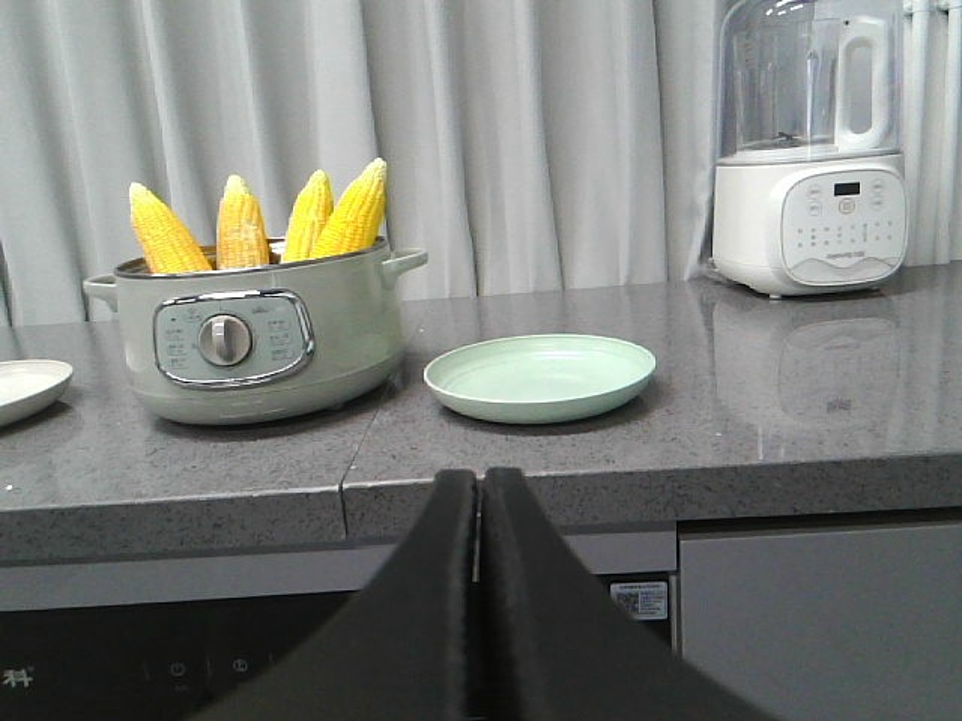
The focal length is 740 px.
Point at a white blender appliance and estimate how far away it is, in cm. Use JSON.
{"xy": [810, 150], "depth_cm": 90.7}
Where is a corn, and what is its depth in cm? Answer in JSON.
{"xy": [257, 226], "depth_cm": 76.2}
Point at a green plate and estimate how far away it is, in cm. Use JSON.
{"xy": [541, 377], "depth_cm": 67.7}
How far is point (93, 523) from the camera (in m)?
0.518
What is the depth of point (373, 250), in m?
0.652
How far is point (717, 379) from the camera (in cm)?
66.5
